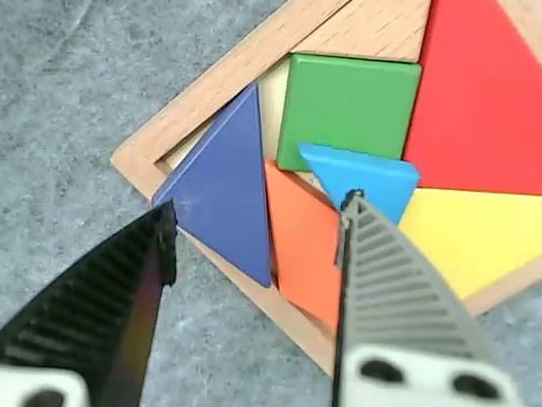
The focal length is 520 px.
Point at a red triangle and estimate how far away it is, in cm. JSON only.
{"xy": [478, 90], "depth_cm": 14.3}
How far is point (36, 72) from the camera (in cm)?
15.9
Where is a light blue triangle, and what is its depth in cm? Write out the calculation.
Location: (363, 174)
Edges: (314, 172), (412, 195)
Apparent size = √((412 − 314)² + (195 − 172)²) = 101 px
Actual size ≈ 2.8 cm
Depth = focal length × actual size / apparent size = 520 × 2.8 / 101 = 14.4 cm
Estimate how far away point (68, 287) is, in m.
0.096
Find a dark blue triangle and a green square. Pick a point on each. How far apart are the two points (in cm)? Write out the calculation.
Dark blue triangle: at (226, 182), depth ≈ 15.1 cm
Green square: at (351, 106), depth ≈ 14.6 cm
Difference in the image plane ≈ 4.1 cm
Depth difference = 15.1 − 14.6 = 0.5 cm
Straight-line distance = √(difference in the image plane² + depth difference²) = √(4.1² + 0.5²) = 4.1 cm
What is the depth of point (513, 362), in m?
0.188
